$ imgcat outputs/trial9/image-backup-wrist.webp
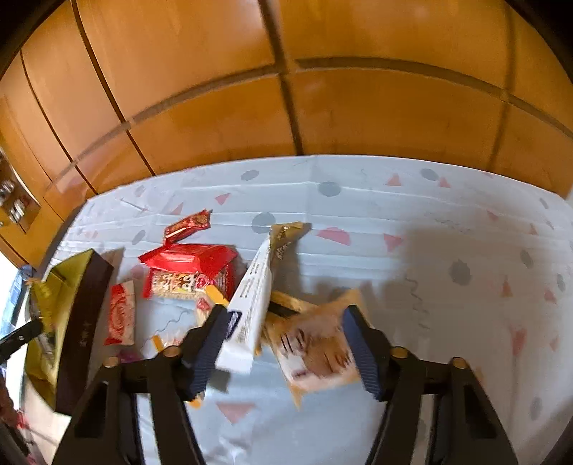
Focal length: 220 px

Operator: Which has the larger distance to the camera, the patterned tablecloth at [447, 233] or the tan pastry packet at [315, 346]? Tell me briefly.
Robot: The patterned tablecloth is further.
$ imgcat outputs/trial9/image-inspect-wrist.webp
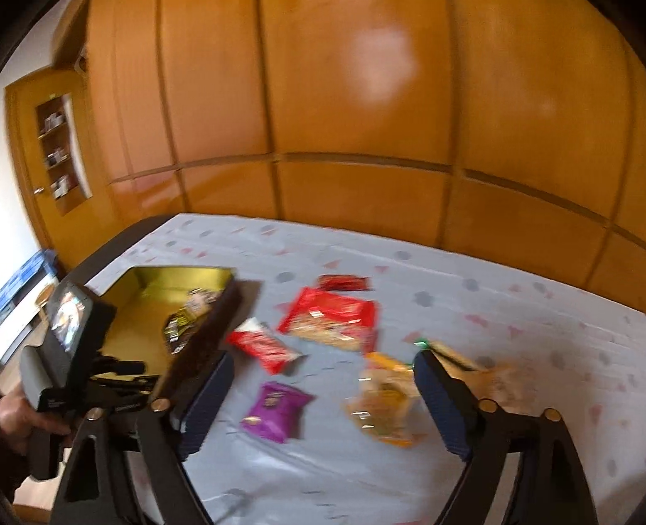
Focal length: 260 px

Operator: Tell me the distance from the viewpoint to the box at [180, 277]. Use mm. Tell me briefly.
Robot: Roughly 396 millimeters.
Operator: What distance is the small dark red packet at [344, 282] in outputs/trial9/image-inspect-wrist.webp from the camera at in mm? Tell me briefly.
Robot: That's 376 millimeters.
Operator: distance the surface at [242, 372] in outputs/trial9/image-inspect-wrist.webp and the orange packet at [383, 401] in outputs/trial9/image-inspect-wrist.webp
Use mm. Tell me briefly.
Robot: Somewhere around 165 millimeters.
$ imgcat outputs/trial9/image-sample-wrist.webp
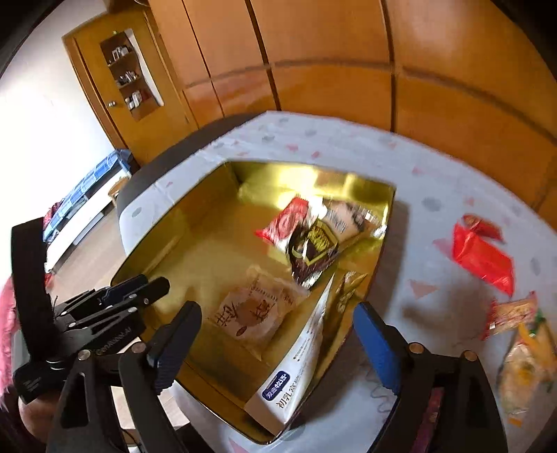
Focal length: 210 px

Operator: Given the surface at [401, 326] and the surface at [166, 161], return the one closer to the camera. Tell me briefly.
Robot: Looks like the surface at [401, 326].
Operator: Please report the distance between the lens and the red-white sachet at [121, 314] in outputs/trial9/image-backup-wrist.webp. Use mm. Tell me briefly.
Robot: Its depth is about 212 millimeters.
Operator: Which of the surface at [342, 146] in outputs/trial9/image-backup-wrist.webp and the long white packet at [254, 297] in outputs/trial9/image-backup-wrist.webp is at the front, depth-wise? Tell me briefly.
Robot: I'd say the long white packet at [254, 297] in outputs/trial9/image-backup-wrist.webp.
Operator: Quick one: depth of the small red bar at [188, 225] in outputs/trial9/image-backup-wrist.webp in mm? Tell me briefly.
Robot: It's about 282 millimeters away.
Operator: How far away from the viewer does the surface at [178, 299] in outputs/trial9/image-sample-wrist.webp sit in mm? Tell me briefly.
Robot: Looks like 240 millimeters.
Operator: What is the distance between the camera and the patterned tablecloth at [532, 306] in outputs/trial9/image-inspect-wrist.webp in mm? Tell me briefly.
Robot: 320 millimeters or so.
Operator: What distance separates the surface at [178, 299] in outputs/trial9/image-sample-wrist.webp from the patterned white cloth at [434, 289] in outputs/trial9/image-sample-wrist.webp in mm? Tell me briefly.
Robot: I'd say 293 millimeters.
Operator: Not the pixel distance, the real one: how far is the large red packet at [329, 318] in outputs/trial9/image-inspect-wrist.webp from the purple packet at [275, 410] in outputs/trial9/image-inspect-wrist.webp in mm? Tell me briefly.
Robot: I get 139 millimeters.
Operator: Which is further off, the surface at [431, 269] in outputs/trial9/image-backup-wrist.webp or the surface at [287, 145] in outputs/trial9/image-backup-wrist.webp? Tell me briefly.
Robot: The surface at [287, 145] in outputs/trial9/image-backup-wrist.webp is more distant.
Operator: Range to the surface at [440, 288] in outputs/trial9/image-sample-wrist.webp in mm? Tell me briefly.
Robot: It's roughly 173 millimeters from the lens.
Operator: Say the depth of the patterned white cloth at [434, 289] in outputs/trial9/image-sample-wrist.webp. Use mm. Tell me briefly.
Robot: It's 174 millimeters away.
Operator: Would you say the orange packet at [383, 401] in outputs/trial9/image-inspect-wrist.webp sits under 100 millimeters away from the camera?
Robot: No.
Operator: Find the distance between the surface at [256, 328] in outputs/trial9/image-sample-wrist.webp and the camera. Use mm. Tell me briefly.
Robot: Its depth is about 174 millimeters.
